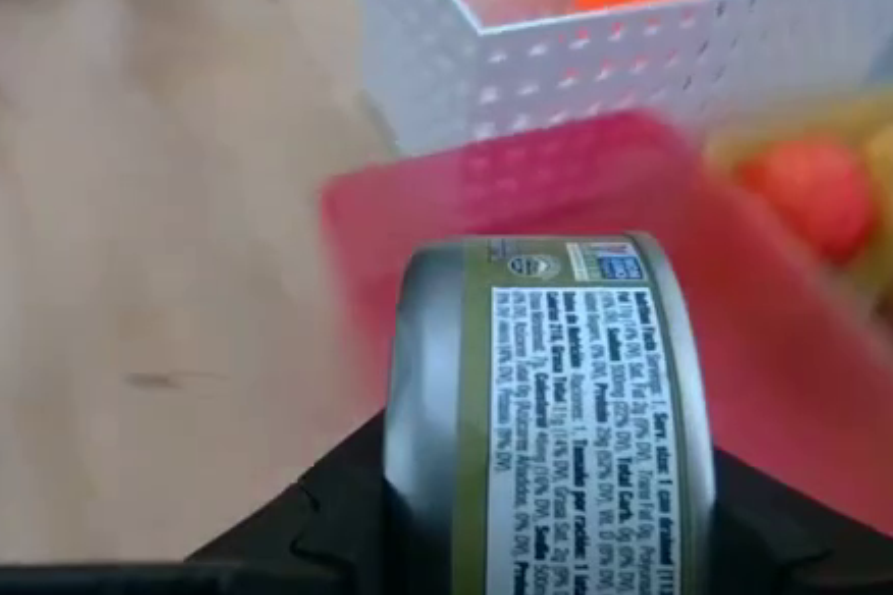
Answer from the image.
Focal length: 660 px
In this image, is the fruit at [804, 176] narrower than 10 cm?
yes
